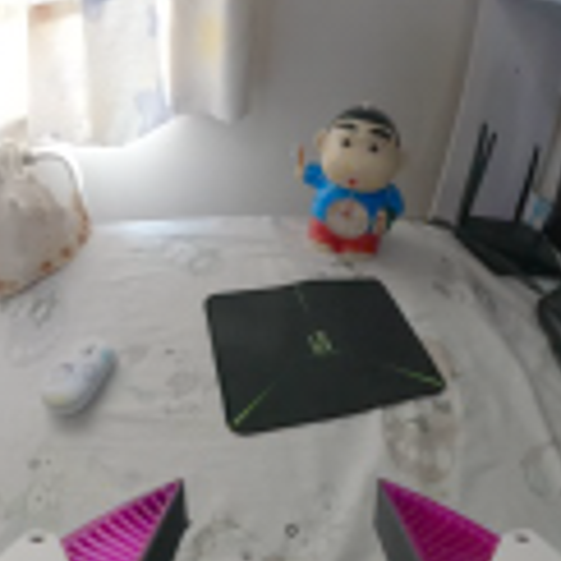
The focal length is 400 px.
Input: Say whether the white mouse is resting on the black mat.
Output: No, the mouse is on the tablecloth to the left of the mat.
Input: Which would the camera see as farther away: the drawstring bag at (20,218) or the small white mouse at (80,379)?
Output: the drawstring bag
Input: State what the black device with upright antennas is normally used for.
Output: Providing Wi-Fi internet access
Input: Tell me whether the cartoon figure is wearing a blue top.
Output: Yes, it is blue.
